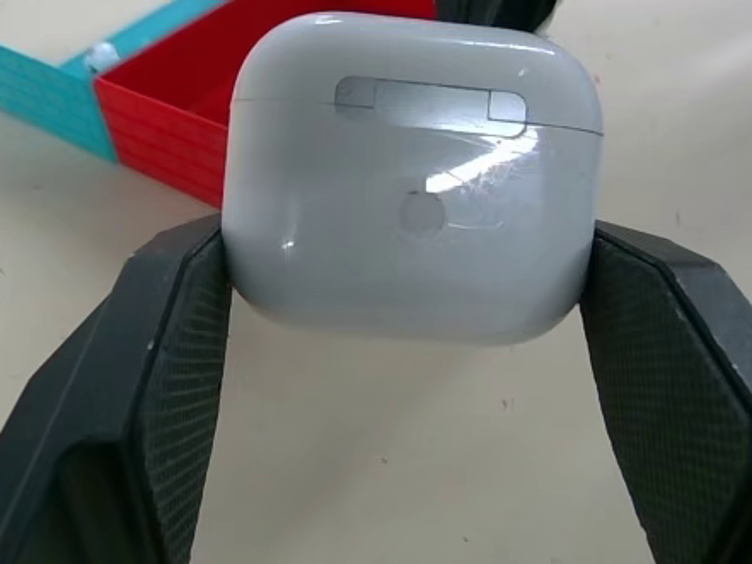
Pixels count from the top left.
What's the minimum gripper opening that fits around the white case seen at (415, 159)?
5.2 cm.
